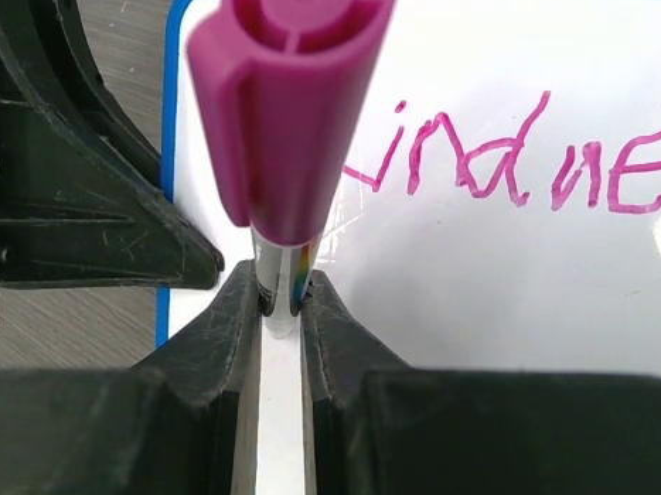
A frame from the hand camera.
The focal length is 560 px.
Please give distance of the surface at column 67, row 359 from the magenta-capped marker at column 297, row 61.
I'd say 31cm.
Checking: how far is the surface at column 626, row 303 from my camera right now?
Roughly 14cm from the viewpoint.
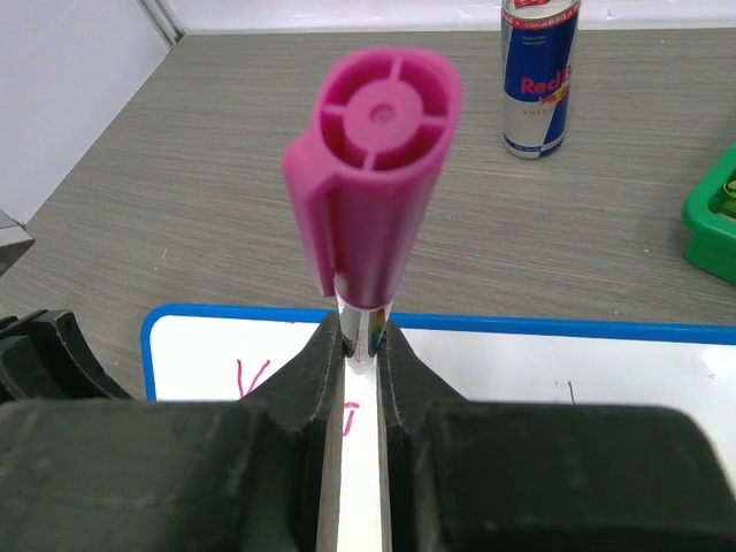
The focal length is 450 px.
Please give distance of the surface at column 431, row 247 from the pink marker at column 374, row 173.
I'd say 34cm.
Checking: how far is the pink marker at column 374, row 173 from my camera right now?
Roughly 5cm from the viewpoint.
